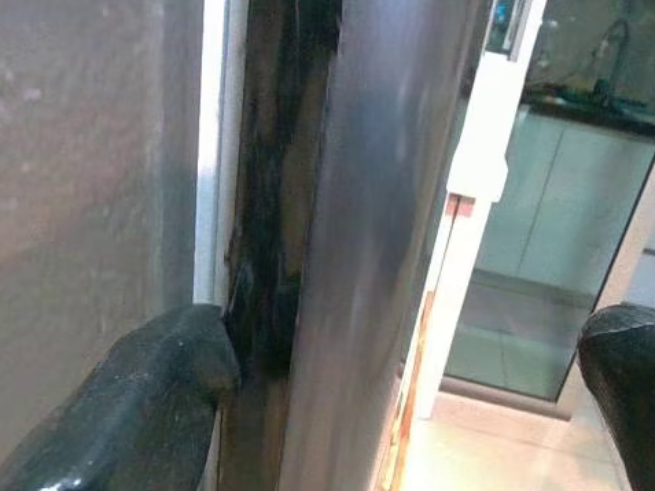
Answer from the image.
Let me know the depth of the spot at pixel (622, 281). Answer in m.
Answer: 1.159 m
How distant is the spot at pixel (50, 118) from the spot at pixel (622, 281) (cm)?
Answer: 127.0 cm
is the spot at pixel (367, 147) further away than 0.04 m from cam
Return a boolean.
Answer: true
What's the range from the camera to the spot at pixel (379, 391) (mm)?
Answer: 95 mm
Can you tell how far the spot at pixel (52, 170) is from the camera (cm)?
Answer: 9.3 cm
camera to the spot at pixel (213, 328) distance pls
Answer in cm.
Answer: 9.1 cm
